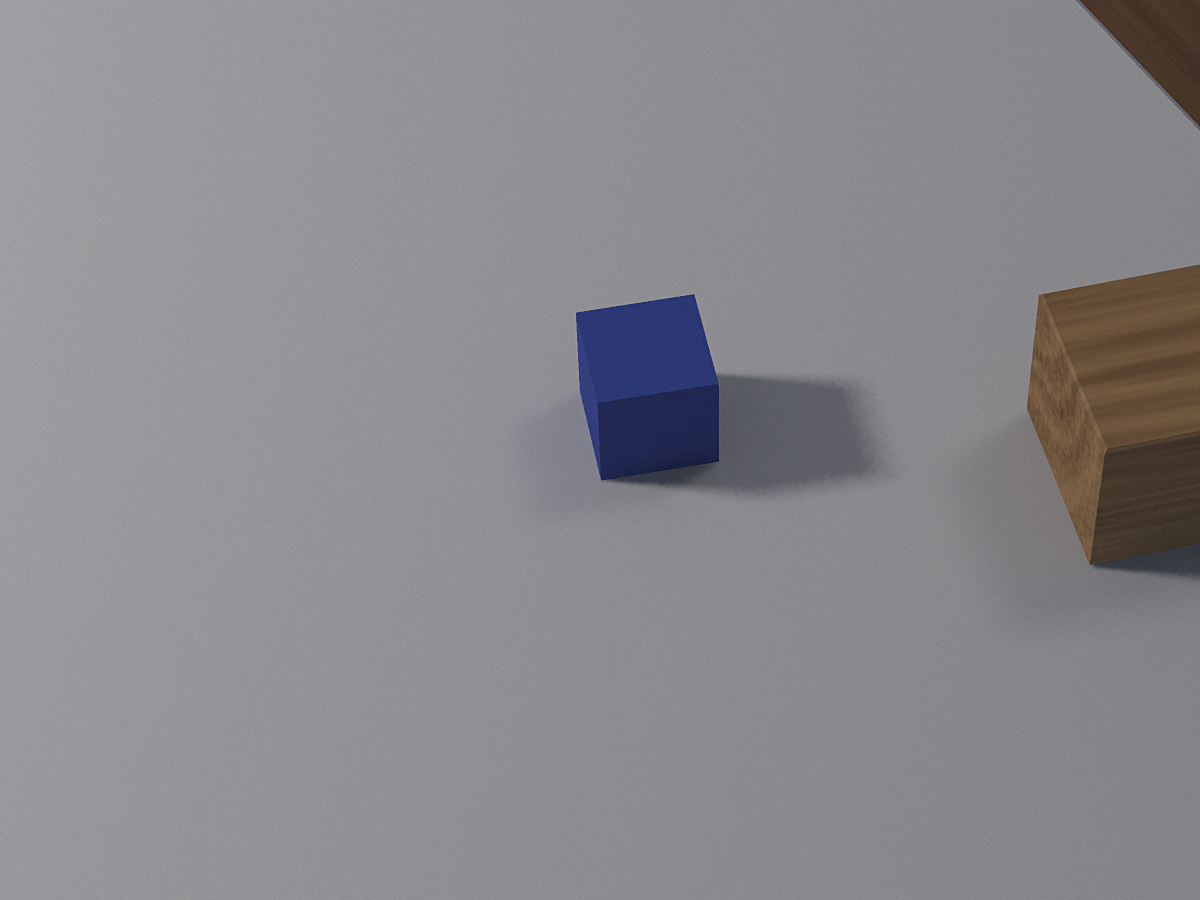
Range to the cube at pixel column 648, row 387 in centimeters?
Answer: 55.7 cm
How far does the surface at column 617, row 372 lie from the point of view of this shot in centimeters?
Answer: 55.9 cm
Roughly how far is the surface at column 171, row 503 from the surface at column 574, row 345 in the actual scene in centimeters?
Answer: 7.6 cm
